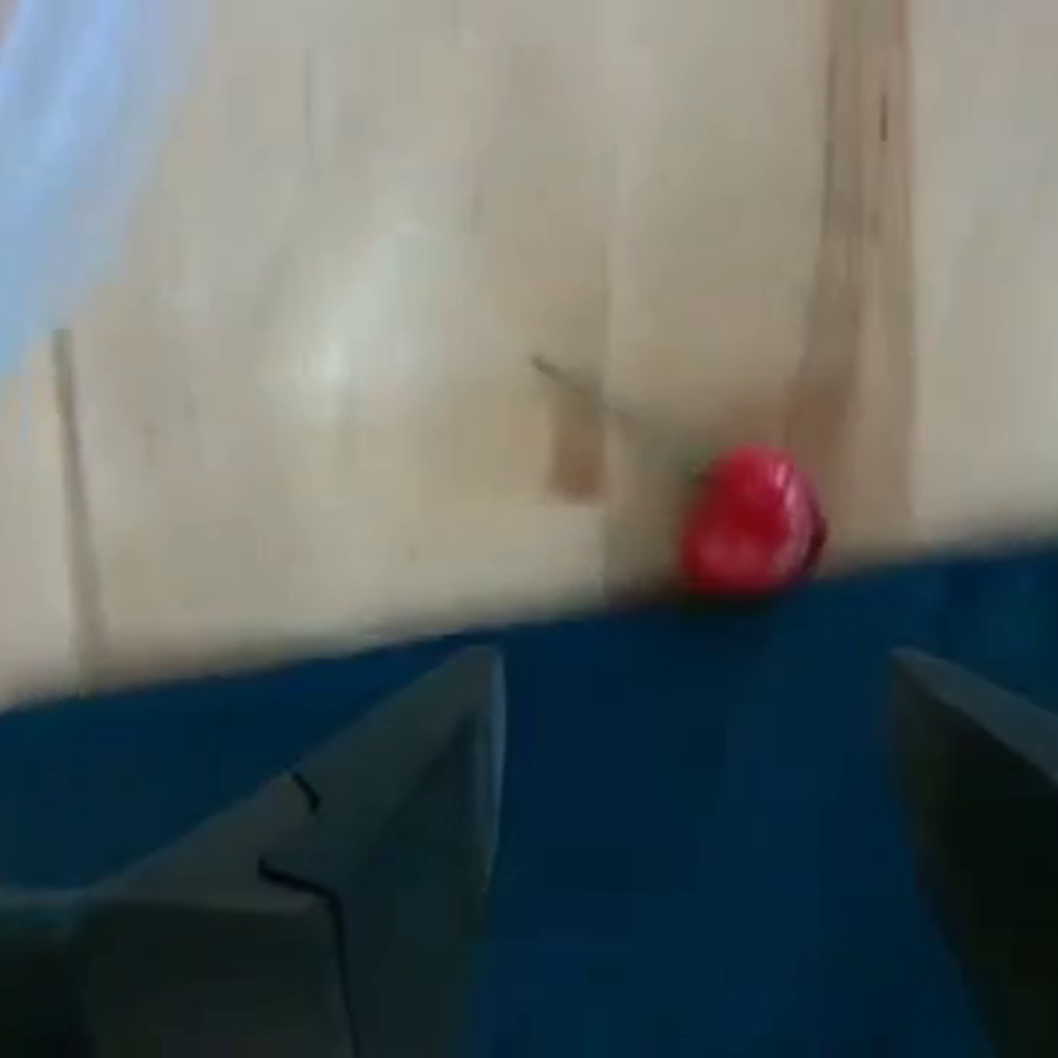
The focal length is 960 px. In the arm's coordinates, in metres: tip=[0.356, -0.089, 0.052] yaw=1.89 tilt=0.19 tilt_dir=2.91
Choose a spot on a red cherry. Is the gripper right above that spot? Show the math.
Red cherry: at (753, 545)
Going straight down, the gripper lands at: (653, 562)
Error right in the picture ≈ 0.015 m
Error up in the picture ≈ 0.005 m
Picture right, in the arm's axes = (cos(yaw), sin(yaw)) = (cos(1.89), sin(1.89)) = (-0.314, 0.949)
Picture up, in the arm's axes = (-sin(yaw), cos(yaw)) = (-0.949, -0.314)
Move = error right × picture right + error up × picture up = 0.015 × (-0.314, 0.949) + 0.005 × (-0.949, -0.314) = (-0.009, 0.013) m
New position = tip + move = (0.356, -0.089) + (-0.009, 0.013) = (0.347, -0.076) m
Distance to move = √((-0.009)² + 0.013²) = 0.016 m
Lined up (within 0.02 m)? 0.016 < 0.02, so yes
